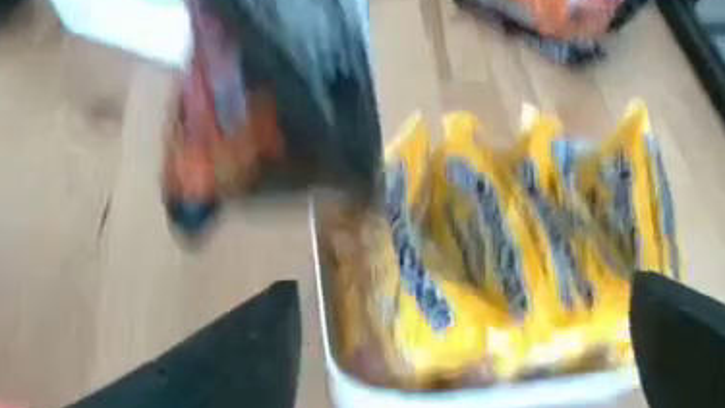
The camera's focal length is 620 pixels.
What is the two-direction offset between the gripper axis and the white tray seen at 420,401? Move 1 mm to the left and 136 mm down to align with the white tray seen at 420,401.
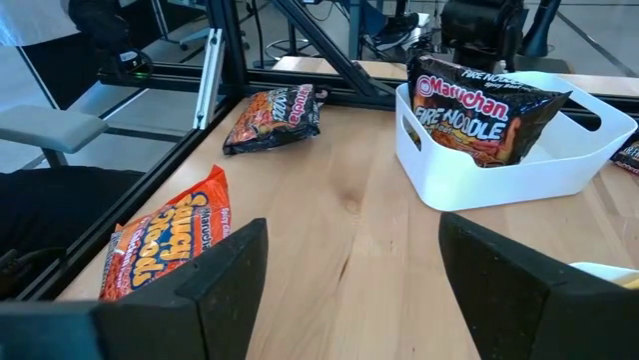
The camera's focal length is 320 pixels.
What is the two-direction offset between the gripper axis and the dark packet? Move 139 mm to the right and 5 mm up to align with the dark packet.
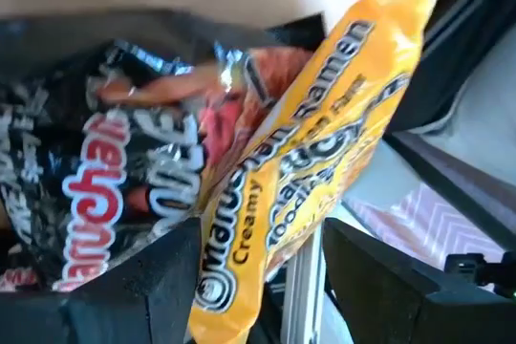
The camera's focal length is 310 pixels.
What is the two-direction offset between the gripper axis and the dark packet seen at 96,182? Move 52 mm to the left and 21 mm up to align with the dark packet seen at 96,182.
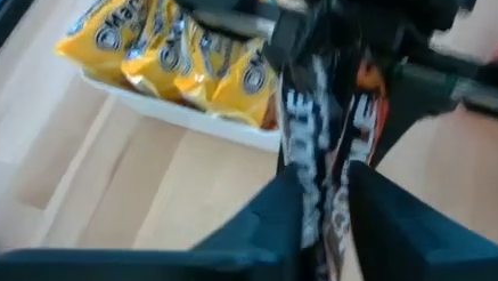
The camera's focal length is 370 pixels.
What is the two-direction offset between the gripper axis and the dark packet seen at 323,147? Move 0 mm to the left and 9 mm up to align with the dark packet seen at 323,147.
